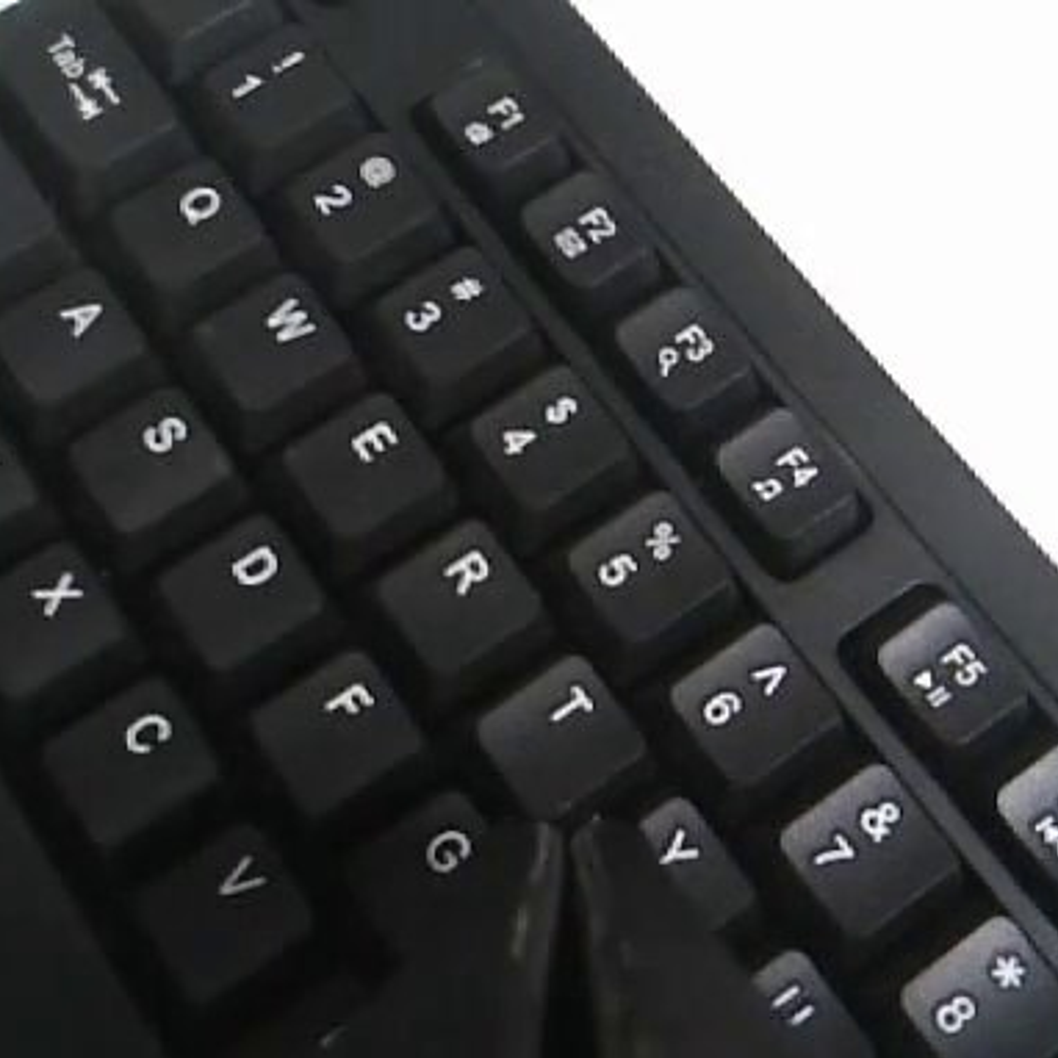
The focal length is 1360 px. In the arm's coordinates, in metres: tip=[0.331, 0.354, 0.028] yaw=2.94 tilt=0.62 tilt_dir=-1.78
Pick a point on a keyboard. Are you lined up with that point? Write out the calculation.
Keyboard: pixel (261, 450)
Spot straight below the gripper: (557, 991)
Gap right in the image ~ -0.034 m
Gap up in the image ~ 0.058 m
Image right, in the arm's axes = (cos(yaw), sin(yaw)) = (cos(2.94), sin(2.94)) = (-0.980, 0.200)
Image up, in the arm's axes = (-sin(yaw), cos(yaw)) = (-0.200, -0.980)
Move = gap right * image right + gap up * image up = -0.034 * (-0.980, 0.200) + 0.058 * (-0.200, -0.980) = (0.022, -0.064) m
Target = tip + move = (0.331, 0.354) + (0.022, -0.064) = (0.353, 0.290) m
Length of the move = sqrt(0.022**2 + (-0.064)**2) = 0.068 m
Lined up (within 0.02 m)? 0.068 >= 0.02, so no
